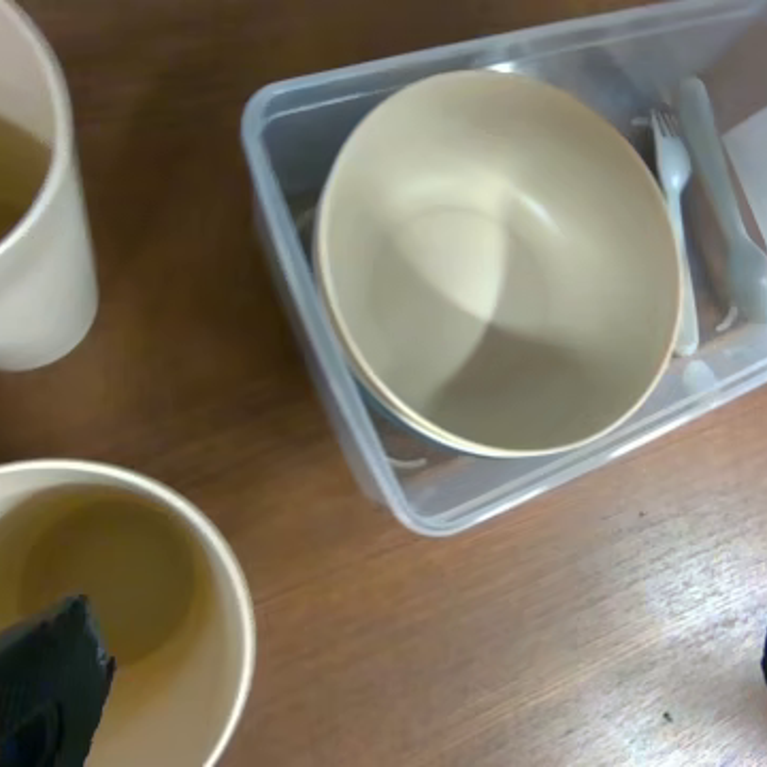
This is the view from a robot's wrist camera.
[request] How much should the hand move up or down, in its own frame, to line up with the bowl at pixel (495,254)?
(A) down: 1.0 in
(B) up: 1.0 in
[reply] A
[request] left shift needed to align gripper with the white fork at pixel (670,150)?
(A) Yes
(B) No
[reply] B
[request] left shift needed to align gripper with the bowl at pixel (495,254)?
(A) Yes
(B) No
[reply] B
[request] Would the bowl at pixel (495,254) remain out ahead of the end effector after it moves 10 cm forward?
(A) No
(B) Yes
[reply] B
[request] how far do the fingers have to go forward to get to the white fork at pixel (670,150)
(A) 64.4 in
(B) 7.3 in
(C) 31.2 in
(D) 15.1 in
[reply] D
